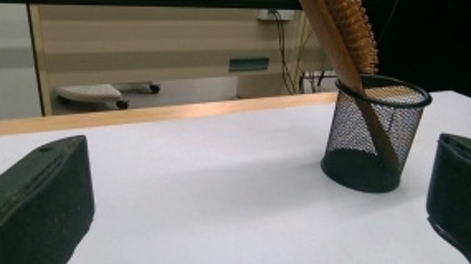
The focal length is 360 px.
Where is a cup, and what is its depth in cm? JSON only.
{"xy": [375, 117], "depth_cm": 32.4}
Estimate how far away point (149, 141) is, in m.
0.42
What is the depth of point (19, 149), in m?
0.38
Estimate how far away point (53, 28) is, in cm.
130.5
